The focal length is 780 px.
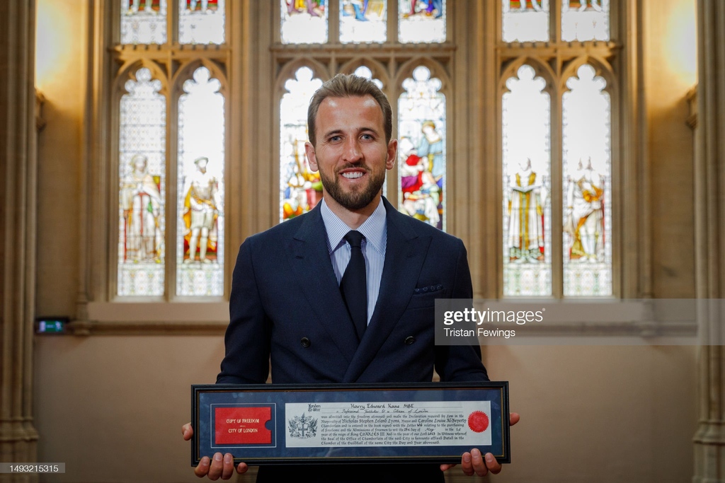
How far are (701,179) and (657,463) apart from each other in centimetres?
311

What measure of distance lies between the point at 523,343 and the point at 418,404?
702 centimetres

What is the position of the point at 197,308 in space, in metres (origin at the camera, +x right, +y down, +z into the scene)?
(-1.79, 0.73, 8.55)

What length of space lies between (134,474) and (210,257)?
2.48m

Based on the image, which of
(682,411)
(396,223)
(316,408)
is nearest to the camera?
(316,408)

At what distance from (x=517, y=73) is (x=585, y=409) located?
3837 millimetres

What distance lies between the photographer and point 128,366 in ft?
27.9

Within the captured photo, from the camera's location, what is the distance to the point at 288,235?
212 cm

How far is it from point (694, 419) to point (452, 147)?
3894 millimetres

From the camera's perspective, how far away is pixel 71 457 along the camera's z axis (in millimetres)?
8453

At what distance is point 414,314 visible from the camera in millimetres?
1940

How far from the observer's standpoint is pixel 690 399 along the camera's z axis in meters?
8.34

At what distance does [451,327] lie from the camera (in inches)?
80.5

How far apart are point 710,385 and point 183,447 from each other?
5.32 metres

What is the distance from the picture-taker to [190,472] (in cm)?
842

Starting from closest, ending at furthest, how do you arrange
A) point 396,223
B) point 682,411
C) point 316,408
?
point 316,408 → point 396,223 → point 682,411

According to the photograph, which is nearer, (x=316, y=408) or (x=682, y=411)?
(x=316, y=408)

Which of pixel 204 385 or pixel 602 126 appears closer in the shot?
pixel 204 385

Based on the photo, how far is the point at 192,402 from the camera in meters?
1.79

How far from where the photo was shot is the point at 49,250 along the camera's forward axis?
28.3ft

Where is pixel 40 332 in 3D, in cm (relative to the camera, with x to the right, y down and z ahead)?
(-347, 98, 845)

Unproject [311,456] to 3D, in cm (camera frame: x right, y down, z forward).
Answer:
(-11, 49, 177)

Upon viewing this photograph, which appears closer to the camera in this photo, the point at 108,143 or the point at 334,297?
the point at 334,297
